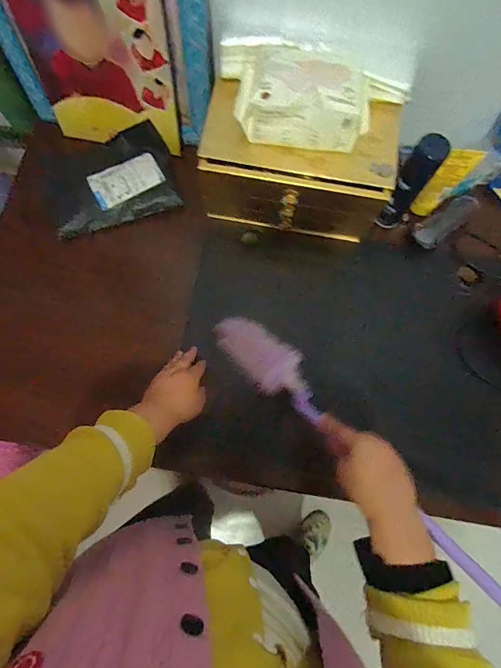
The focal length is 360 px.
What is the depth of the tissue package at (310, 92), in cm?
51.9
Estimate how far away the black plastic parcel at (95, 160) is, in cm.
69.1
